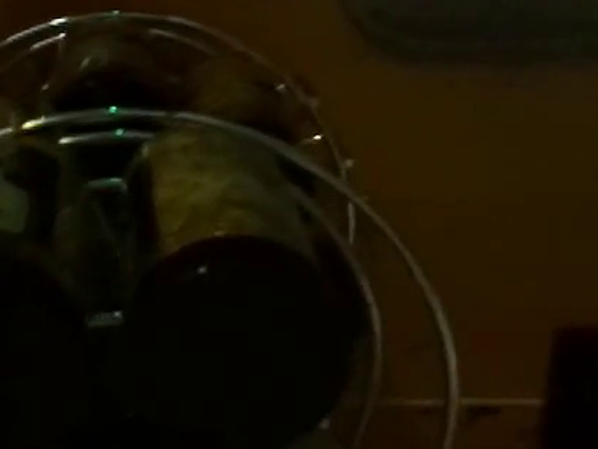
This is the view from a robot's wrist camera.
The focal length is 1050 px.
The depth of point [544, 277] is 49.4 centimeters.
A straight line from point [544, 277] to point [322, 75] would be 13.8 centimeters long.
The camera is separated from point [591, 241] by 49.1 centimeters.
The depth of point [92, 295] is 22.0 centimeters.
